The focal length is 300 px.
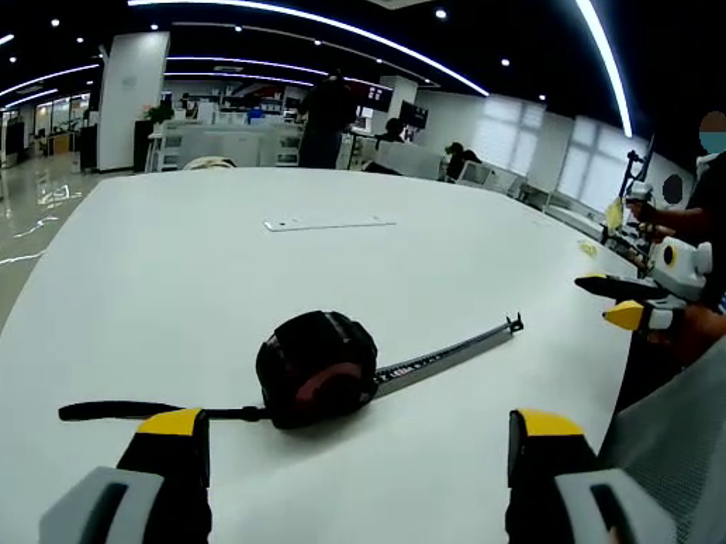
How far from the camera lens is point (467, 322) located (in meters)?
0.377

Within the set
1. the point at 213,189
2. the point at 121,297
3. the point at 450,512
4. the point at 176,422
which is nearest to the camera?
the point at 176,422

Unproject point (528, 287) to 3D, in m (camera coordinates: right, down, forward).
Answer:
(0.332, 0.030, 0.532)

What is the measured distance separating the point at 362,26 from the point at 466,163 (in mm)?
3157

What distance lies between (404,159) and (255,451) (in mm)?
2010

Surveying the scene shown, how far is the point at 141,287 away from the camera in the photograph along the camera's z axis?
0.978 ft

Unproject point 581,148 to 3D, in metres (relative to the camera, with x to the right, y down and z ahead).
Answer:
(4.050, -2.361, 4.070)

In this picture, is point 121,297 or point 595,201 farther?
point 595,201

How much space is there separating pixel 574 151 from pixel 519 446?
6144mm

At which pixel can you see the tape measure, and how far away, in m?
[317,368], 0.173 m

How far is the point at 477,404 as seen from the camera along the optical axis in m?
0.252

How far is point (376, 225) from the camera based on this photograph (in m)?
0.652

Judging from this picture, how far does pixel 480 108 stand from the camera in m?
5.554

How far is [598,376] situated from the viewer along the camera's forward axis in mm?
309

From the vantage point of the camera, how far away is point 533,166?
4.801 metres

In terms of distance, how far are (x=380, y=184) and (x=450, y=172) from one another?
3.022m

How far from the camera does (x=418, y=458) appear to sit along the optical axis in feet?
0.636

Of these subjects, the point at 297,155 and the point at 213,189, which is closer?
the point at 213,189
